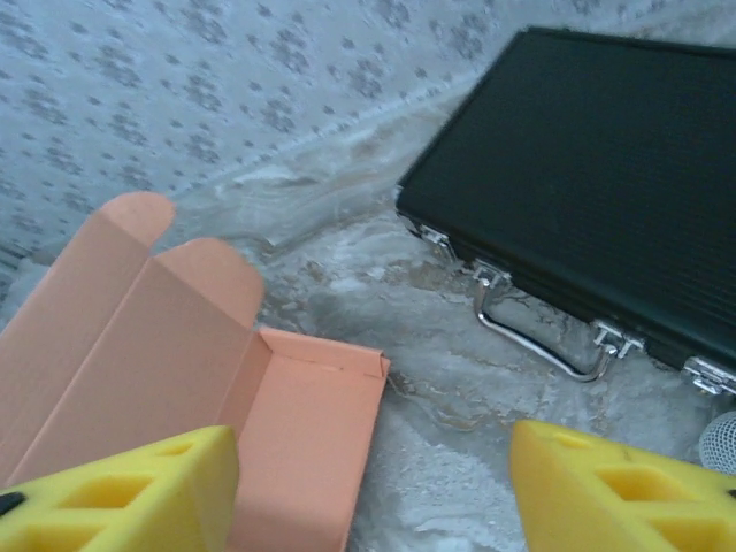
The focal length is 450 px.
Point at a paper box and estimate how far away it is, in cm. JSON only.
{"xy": [312, 427], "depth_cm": 35.0}
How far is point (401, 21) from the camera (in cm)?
44.5
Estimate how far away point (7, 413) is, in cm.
20.5
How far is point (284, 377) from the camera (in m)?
0.377
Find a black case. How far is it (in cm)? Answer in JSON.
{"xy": [598, 173], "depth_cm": 29.6}
